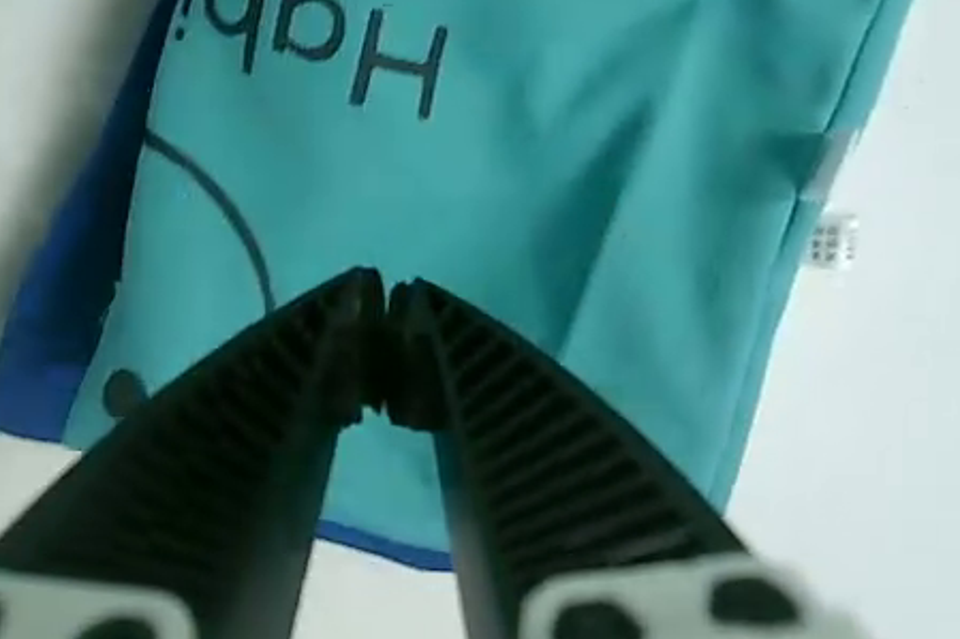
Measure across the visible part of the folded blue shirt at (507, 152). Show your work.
Physical size ≈ 14.6 cm
Edges: (151, 20), (804, 262)
Size in pixels = √((804 - 151)² + (262 - 20)²) = 696 px
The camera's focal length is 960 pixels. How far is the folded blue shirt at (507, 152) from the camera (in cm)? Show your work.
Distance = focal length · physical size / size in pixels = 960 · 14.6 / 696 = 20.1 cm
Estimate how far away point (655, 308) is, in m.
0.20
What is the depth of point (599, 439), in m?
0.10
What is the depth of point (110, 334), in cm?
19.0
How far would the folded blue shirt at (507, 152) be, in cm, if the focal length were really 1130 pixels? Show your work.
Distance = focal length · physical size / size in pixels = 1130 · 14.6 / 696 = 23.7 cm
